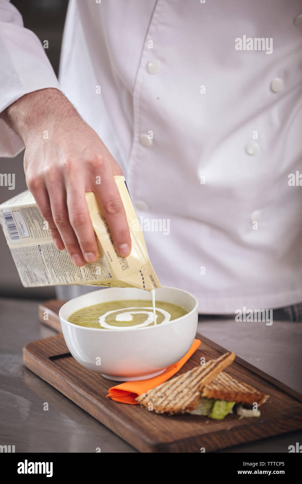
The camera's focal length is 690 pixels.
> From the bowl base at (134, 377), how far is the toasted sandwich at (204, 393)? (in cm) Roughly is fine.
10 cm
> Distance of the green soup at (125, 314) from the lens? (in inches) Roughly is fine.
33 in
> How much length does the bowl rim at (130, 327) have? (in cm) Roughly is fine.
15 cm
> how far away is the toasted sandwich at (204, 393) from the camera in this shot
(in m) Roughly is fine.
0.71 m
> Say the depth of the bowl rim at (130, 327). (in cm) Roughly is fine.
78 cm
